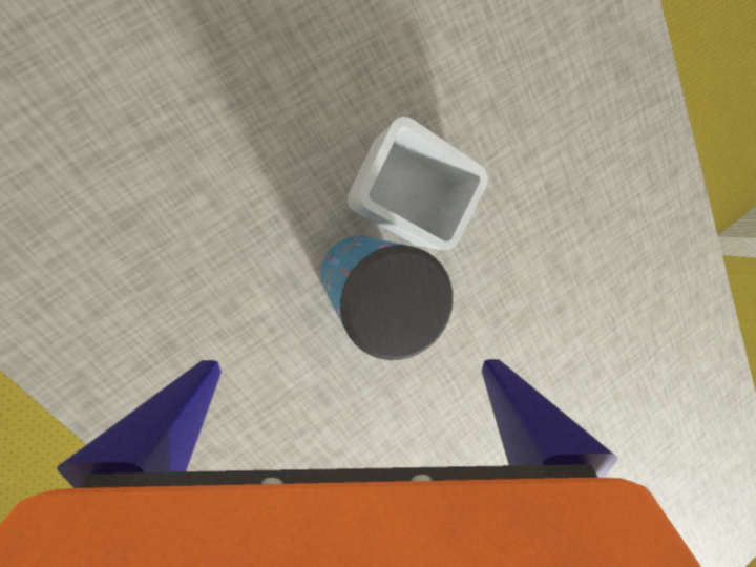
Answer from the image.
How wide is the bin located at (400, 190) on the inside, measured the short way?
Roughly 2.2 in.

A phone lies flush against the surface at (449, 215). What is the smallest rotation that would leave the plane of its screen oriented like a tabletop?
Roughly 90 deg.

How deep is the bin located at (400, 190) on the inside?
Roughly 1.9 in.

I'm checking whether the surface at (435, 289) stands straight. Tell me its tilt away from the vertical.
Roughly 90 deg.

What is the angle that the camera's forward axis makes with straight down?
Roughly 18 deg.

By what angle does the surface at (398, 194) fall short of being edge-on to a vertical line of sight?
Roughly 90 deg.

